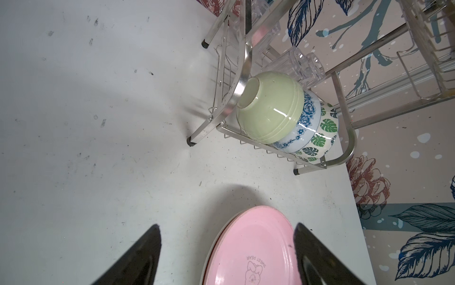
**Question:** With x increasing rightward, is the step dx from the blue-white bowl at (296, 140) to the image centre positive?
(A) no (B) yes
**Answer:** (A)

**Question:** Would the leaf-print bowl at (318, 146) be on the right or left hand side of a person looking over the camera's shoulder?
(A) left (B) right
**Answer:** (B)

